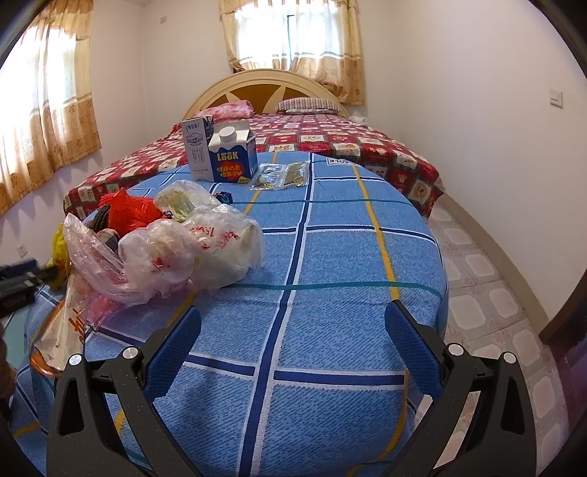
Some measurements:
Query: depth check: the spot at (270,331) vs the spot at (350,396), which is farther
Result: spot at (270,331)
Query: Find the depth of the blue carton. Answer in inches.
Result: 14.5
Query: What's the distance to the spot at (389,131) from the camera position in inches?
Result: 90.4
